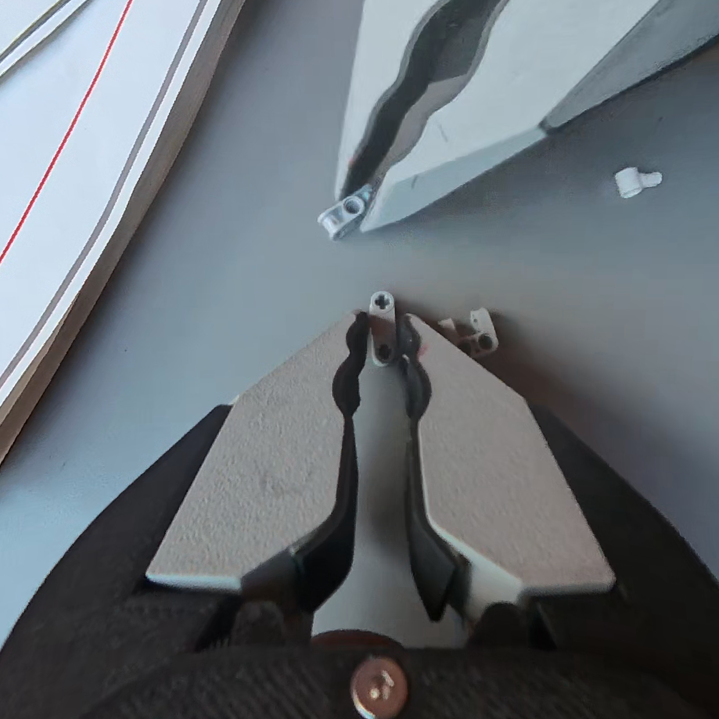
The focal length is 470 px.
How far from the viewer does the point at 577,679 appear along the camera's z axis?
0.161ft

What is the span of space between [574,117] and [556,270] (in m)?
0.064

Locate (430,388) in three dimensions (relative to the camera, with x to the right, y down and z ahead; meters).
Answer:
(0.016, 0.006, 0.099)

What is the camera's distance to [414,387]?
0.109m

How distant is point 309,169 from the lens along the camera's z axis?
0.164 meters

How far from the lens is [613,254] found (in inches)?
6.40

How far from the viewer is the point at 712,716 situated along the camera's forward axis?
0.049 m

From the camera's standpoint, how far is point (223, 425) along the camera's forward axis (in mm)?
91

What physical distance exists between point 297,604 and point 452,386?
0.051 meters

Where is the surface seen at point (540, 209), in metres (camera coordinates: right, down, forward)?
(0.066, -0.054, 0.164)

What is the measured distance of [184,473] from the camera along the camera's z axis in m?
0.082

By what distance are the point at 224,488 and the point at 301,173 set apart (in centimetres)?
12.0

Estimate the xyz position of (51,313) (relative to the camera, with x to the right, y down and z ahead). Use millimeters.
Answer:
(-85, -13, 136)

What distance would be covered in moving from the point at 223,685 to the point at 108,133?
0.151 metres

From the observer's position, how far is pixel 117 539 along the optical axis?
71 mm

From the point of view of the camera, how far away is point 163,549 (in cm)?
7.0
